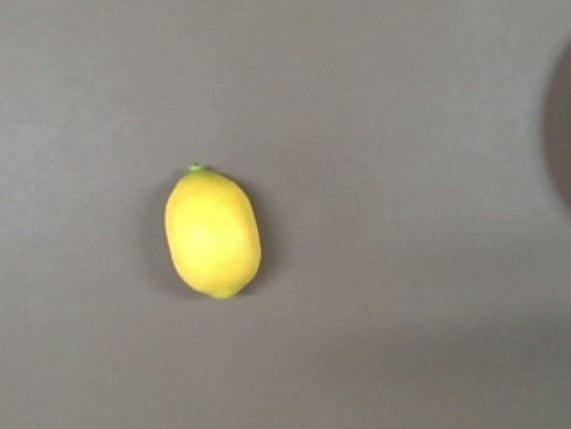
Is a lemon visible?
yep
